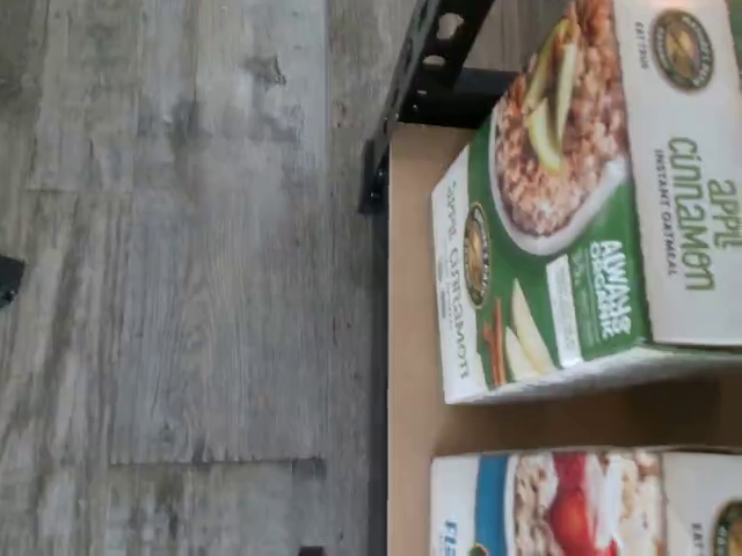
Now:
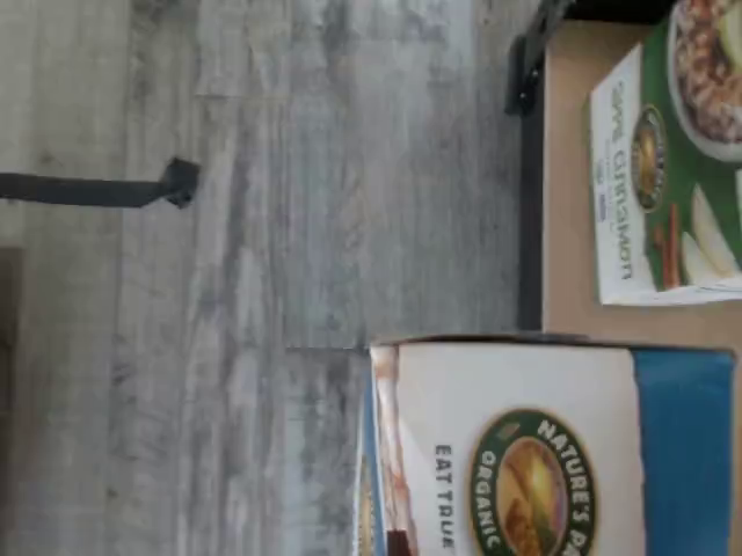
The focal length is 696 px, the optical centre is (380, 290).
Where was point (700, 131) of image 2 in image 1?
[516, 226]
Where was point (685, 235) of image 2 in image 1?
[508, 331]
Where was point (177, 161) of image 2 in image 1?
[2, 257]
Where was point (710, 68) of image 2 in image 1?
[522, 165]
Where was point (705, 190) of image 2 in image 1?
[522, 284]
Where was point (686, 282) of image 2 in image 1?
[511, 379]
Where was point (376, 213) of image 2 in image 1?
[222, 313]
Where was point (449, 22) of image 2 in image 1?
[302, 124]
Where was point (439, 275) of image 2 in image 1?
[289, 378]
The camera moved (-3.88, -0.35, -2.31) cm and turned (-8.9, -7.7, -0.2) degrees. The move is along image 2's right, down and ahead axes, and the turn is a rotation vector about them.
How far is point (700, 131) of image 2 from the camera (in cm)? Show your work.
Match in image 1: (516, 226)
Lens distortion: small
With the camera's turn undone = (516, 226) rotated by (8.9, 7.7, 0.2) degrees = (622, 110)
Parallax in x = 622 − 700 = -78 px
Pixels from centre = 622 − 380 = 242 px
Depth = (focal length × move right − pixels from centre × move ahead) / parallax = (696 × (-3.88) − 242 × (-2.31)) / (-78) = (-2700.48 − (-559.02)) / (-78) = -2141.46 / (-78) = 27.5 cm
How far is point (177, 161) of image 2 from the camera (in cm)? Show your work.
Match in image 1: (2, 257)
Lens distortion: small
With the camera's turn undone = (2, 257) rotated by (8.9, 7.7, 0.2) degrees = (110, 151)
Parallax in x = 110 − 177 = -67 px
Pixels from centre = 110 − 380 = -270 px
Depth = (focal length × move right − pixels from centre × move ahead) / parallax = (696 × (-3.88) − (-270) × (-2.31)) / (-67) = (-2700.48 − 623.7) / (-67) = -3324.18 / (-67) = 49.6 cm
